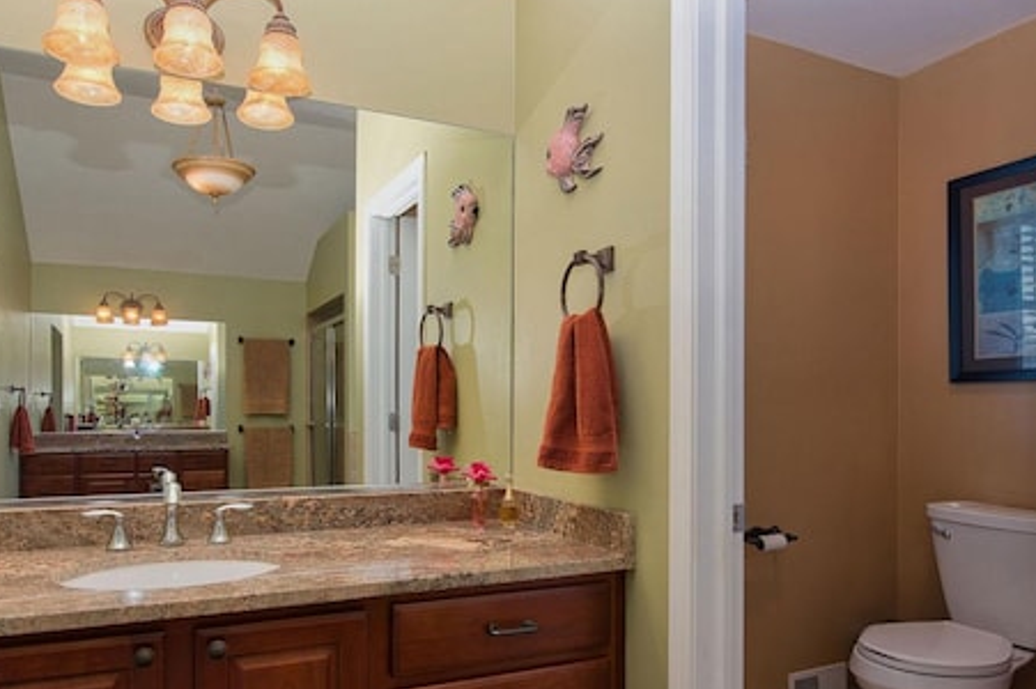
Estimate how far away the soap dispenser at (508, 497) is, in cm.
201.4
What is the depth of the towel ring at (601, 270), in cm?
171.7
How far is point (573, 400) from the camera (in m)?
1.63
